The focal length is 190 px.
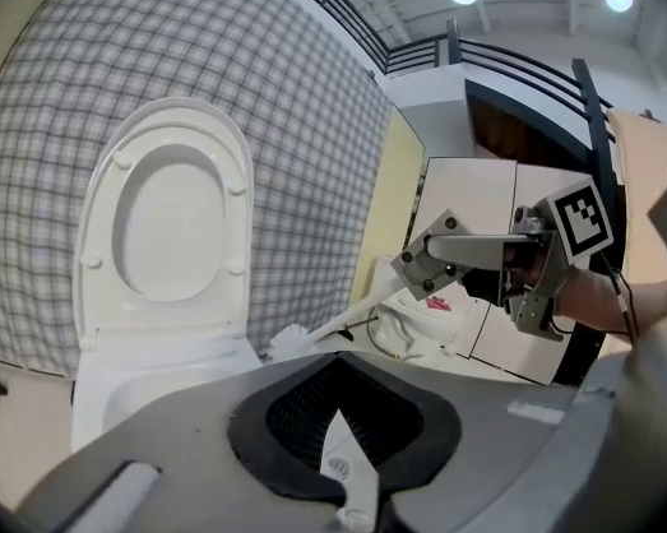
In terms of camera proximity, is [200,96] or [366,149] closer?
[200,96]

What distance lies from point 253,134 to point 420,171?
1.603 meters

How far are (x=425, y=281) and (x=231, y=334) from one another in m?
0.434

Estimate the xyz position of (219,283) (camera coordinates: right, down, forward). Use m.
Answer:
(-0.258, 0.043, 0.401)

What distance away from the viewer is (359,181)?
41.48 inches

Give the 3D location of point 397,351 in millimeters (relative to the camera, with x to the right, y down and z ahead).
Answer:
(460, 617, 1316)

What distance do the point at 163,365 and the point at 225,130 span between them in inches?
20.86

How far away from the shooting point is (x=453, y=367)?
1201 mm

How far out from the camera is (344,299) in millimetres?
1297

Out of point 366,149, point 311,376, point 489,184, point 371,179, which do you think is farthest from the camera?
point 489,184

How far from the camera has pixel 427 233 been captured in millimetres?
193

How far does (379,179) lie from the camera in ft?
3.910

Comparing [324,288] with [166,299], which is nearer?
[166,299]

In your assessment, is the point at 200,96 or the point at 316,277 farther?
the point at 316,277

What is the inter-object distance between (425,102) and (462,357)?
101.37 inches

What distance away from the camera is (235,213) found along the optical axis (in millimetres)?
403

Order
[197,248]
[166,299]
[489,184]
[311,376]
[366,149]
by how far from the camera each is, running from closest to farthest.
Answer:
[311,376], [166,299], [197,248], [366,149], [489,184]

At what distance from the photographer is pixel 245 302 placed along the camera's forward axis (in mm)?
451

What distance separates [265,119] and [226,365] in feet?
2.577

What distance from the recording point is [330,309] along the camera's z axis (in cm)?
121.2

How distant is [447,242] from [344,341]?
1.286 m

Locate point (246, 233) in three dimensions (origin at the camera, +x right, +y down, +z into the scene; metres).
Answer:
(-0.209, -0.076, 0.432)

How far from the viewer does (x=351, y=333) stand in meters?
1.440
